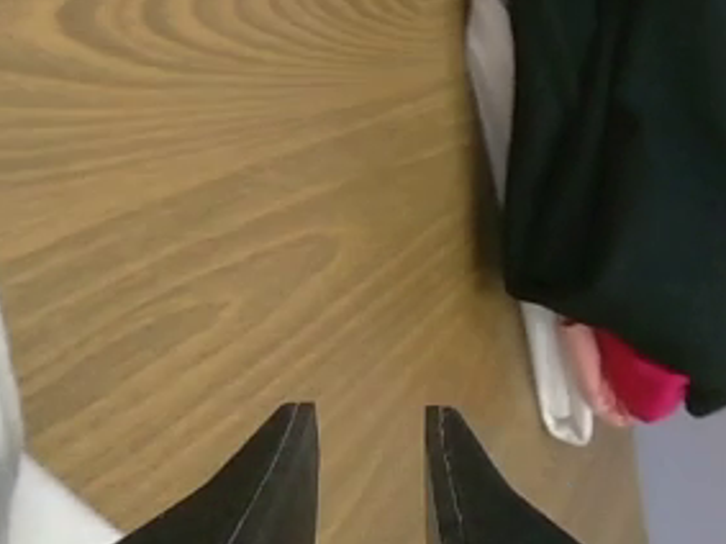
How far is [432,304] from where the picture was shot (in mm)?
386

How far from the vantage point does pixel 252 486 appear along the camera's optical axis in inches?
4.15

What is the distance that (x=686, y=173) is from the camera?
440 millimetres

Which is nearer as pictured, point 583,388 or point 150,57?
point 150,57

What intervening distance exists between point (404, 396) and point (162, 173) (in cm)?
14.7

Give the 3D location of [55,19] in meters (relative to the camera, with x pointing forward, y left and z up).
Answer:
(0.216, 0.065, 0.053)

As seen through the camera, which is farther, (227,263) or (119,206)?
(227,263)

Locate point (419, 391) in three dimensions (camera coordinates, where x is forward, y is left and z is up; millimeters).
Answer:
(371, -21, -44)

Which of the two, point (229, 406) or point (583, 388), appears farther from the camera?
point (583, 388)

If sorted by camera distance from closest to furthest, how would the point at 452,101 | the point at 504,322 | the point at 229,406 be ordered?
the point at 229,406
the point at 452,101
the point at 504,322

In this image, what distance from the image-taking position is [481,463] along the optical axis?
112mm

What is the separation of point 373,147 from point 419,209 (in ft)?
0.14

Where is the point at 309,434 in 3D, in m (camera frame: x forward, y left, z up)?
(0.134, 0.007, -0.022)

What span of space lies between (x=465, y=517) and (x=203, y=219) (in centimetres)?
17.5

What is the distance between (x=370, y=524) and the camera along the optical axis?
0.33m

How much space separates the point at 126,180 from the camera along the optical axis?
0.23 metres

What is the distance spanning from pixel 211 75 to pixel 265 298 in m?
0.06

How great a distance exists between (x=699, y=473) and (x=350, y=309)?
462 mm

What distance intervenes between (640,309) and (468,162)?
96mm

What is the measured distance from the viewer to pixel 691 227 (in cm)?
43.9

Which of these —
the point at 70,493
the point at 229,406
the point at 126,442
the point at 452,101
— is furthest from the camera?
the point at 452,101

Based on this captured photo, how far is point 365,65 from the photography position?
0.35 m

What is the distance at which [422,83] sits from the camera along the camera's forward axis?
39.3 centimetres
